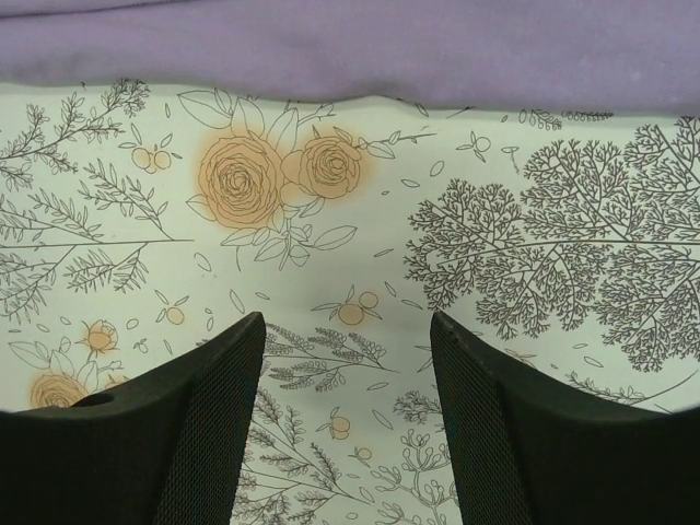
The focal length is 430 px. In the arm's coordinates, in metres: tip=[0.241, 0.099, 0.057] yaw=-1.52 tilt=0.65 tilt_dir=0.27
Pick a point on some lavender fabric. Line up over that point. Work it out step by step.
Lavender fabric: pixel (604, 55)
Spot straight below the gripper: (365, 285)
Error right in the image: about 0.089 m
Error up in the image: about 0.093 m
Image right, in the arm's axes = (cos(yaw), sin(yaw)) = (cos(-1.52), sin(-1.52)) = (0.051, -0.999)
Image up, in the arm's axes = (-sin(yaw), cos(yaw)) = (0.999, 0.051)
Move = error right * image right + error up * image up = 0.089 * (0.051, -0.999) + 0.093 * (0.999, 0.051) = (0.097, -0.084) m
New position = tip + move = (0.241, 0.099) + (0.097, -0.084) = (0.338, 0.015) m
Length of the move = sqrt(0.097^2 + (-0.084)^2) = 0.128 m
Lined up before the move (within 0.02 m)? 0.128 >= 0.02, so no
